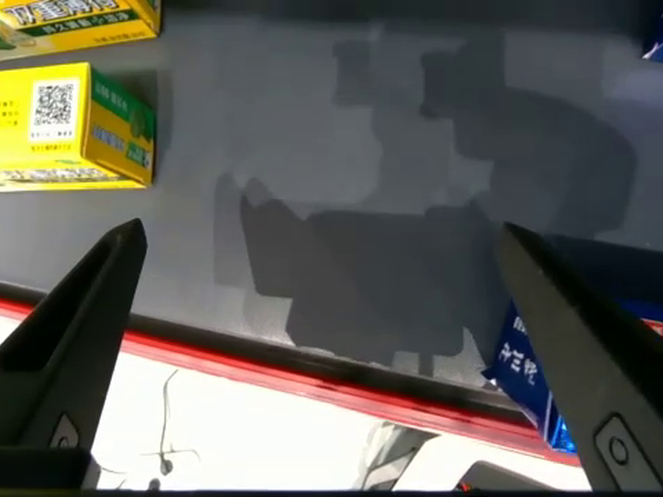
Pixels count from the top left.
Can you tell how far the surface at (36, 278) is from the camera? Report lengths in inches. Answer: Approx. 7.6 inches.
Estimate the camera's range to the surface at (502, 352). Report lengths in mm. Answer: Approx. 163 millimetres.
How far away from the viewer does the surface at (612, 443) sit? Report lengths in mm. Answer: Approx. 85 millimetres.
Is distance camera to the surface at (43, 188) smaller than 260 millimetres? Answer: Yes.
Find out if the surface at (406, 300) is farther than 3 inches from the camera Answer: Yes.
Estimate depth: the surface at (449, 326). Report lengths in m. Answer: Approx. 0.172 metres.
